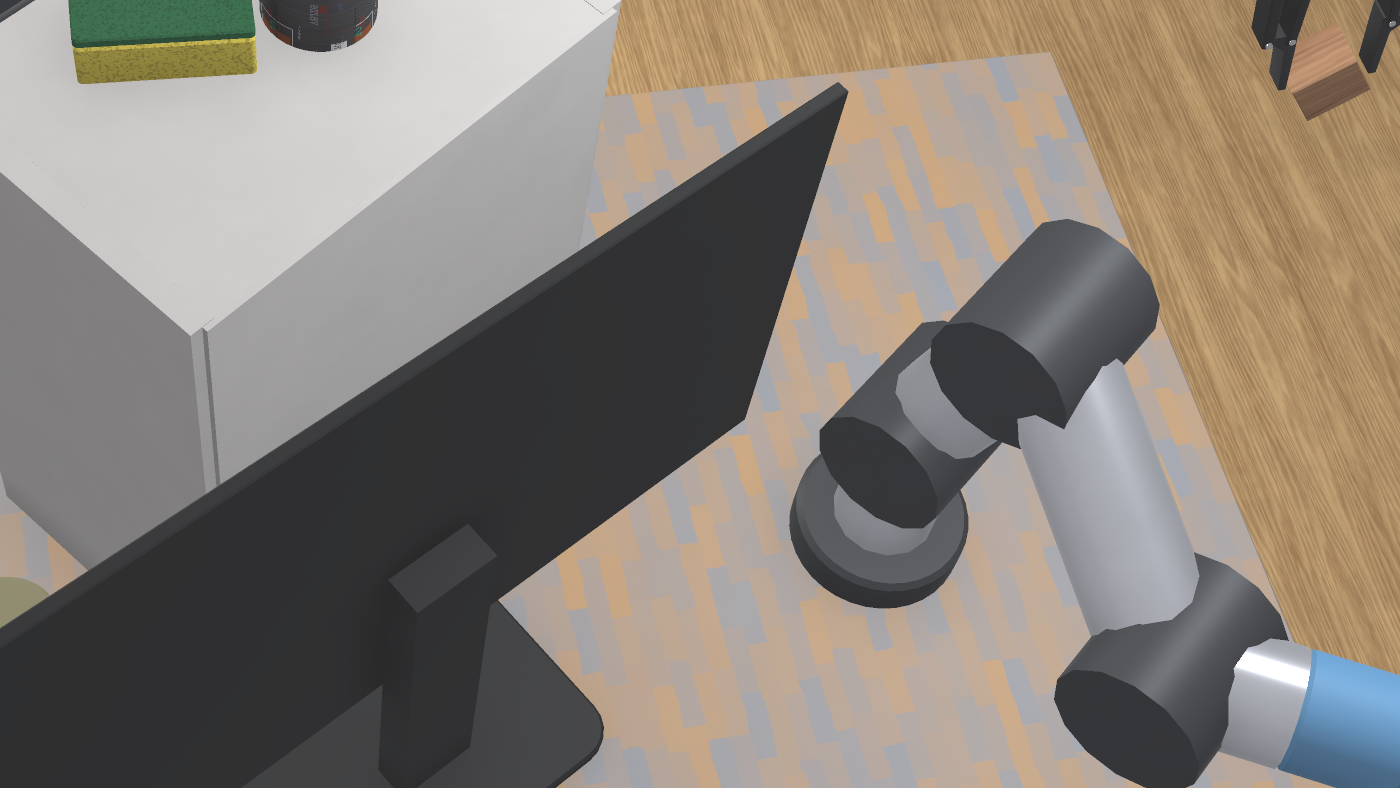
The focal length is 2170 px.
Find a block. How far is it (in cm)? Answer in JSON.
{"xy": [1325, 72], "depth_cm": 138.9}
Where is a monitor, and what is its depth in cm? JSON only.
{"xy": [414, 526], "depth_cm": 113.4}
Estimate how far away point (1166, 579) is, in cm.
121.8
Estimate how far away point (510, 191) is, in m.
1.236
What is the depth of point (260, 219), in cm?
108.6
